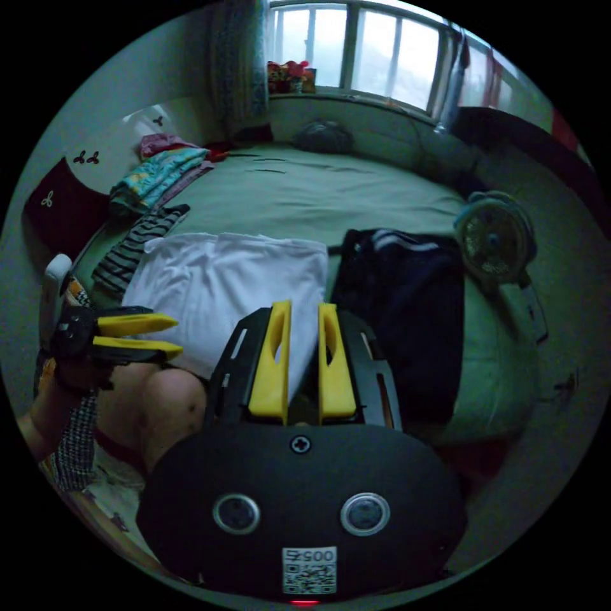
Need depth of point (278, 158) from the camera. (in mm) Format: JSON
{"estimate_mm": 853}
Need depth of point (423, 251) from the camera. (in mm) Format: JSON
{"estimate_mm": 294}
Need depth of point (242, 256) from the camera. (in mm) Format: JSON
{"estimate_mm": 426}
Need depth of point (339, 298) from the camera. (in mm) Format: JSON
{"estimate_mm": 252}
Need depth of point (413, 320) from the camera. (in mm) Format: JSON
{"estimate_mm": 230}
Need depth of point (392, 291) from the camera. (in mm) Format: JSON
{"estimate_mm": 237}
